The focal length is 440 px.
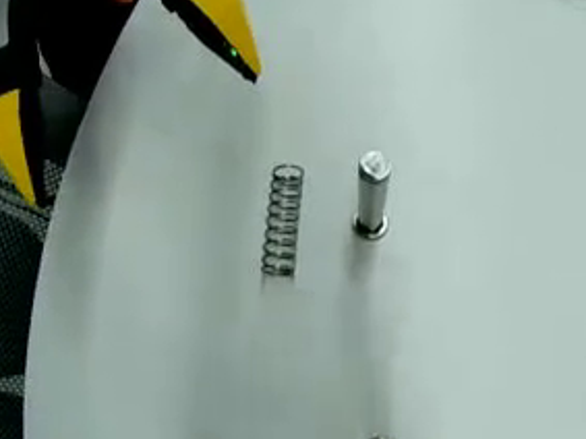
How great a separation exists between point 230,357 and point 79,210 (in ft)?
0.414

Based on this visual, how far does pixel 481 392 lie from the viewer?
0.551 ft

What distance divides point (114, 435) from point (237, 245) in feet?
0.374

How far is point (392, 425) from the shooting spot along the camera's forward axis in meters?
0.169

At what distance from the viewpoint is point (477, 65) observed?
0.767 feet

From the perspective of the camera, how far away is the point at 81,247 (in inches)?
8.86

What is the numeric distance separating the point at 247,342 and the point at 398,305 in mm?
71

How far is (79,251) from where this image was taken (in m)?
0.224

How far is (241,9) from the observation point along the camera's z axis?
0.162 m

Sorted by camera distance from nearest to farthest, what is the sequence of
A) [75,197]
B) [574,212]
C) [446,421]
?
[446,421], [574,212], [75,197]

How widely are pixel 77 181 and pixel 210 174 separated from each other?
3.50 inches

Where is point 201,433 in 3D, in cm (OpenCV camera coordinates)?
(-4.6, 9.5, 18.0)

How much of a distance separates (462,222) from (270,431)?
0.133 m

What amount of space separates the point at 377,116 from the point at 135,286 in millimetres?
153

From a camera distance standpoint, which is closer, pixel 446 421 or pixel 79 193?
pixel 446 421

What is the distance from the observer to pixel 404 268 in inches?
7.66

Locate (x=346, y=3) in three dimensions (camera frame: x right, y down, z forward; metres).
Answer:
(0.029, -0.145, 0.265)

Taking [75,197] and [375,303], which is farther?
[75,197]

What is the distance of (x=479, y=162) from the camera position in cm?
20.9

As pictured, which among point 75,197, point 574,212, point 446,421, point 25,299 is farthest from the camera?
point 25,299

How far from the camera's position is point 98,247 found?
0.733 ft

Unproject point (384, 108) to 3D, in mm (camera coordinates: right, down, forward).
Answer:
(47, -61, 229)
